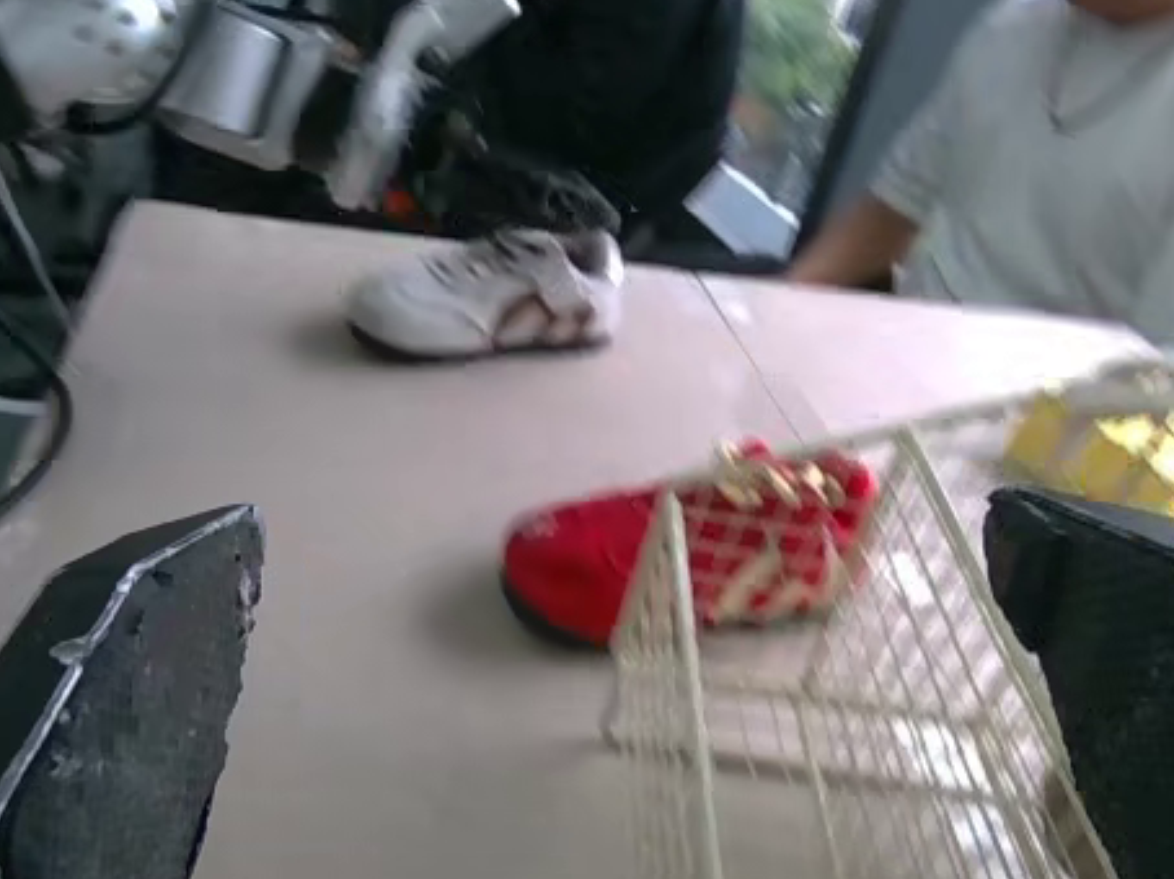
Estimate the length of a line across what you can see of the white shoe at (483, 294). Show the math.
Actual span ≈ 15.3 cm
Edges: (349, 305), (622, 284)
Span in the image = √((622 − 349)² + (305 − 284)²) = 274 px
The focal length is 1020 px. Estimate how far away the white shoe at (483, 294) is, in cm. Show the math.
Distance = focal length × actual span ÷ span in the image = 1020 × 15.3 ÷ 274 = 57.0 cm
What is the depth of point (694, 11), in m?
1.026
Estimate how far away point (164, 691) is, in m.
0.078
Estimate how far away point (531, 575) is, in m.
0.377
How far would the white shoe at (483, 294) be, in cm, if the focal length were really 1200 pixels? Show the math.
Distance = focal length × actual span ÷ span in the image = 1200 × 15.3 ÷ 274 = 67.0 cm
